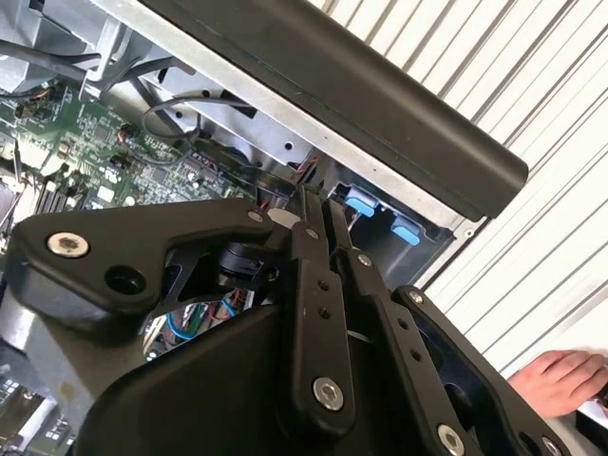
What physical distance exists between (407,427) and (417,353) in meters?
0.020

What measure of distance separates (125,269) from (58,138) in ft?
1.081

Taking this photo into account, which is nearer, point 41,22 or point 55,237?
point 55,237

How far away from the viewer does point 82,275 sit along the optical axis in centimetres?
6.6

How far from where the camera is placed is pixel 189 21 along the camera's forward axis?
15.8cm

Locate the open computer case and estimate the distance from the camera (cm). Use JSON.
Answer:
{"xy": [380, 105], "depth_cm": 17.0}

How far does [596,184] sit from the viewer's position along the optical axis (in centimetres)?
35.0

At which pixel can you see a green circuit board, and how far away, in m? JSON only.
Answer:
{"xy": [96, 142], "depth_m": 0.332}

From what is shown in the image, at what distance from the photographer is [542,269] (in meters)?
0.391

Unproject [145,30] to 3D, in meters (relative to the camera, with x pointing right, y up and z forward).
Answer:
(-0.067, 0.083, 0.159)

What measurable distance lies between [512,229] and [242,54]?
0.325 metres

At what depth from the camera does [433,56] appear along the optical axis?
1.011ft

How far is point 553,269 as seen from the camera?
391mm

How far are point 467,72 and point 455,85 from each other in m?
0.014

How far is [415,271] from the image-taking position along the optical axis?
220 millimetres

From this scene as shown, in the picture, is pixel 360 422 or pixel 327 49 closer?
pixel 360 422

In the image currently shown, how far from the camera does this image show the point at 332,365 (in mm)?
72

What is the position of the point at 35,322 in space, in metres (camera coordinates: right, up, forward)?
(-0.047, -0.017, 0.065)

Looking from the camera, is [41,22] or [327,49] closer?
[327,49]
